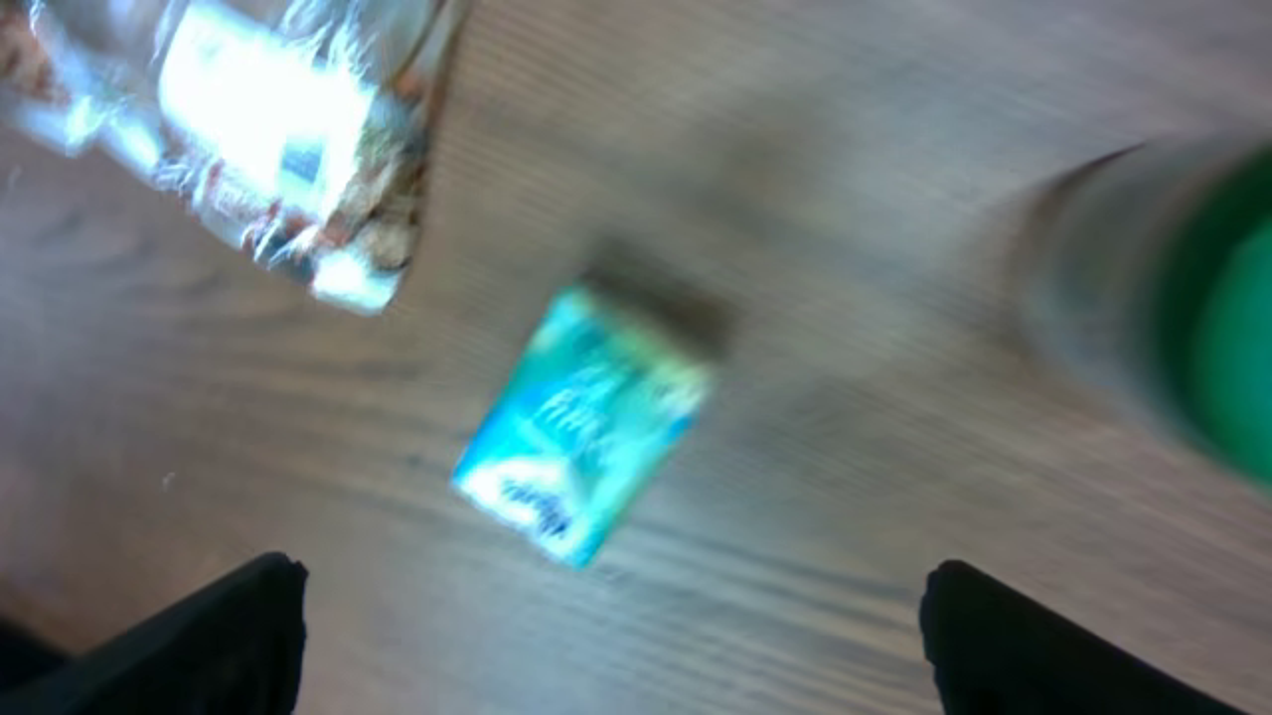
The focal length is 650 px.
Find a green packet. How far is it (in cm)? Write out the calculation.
Pixel: (589, 418)
Endpoints: (511, 379), (653, 468)
Size in the image = √((653 - 511)² + (468 - 379)²) = 168 px
True size ≈ 4.8 cm
Distance from the camera = focal length × true size / size in the image = 650 × 4.8 / 168 = 18.6 cm
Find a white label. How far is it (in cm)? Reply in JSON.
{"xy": [271, 106], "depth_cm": 17.1}
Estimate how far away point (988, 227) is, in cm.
17.5
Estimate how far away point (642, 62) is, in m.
0.184
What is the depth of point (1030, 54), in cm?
16.4
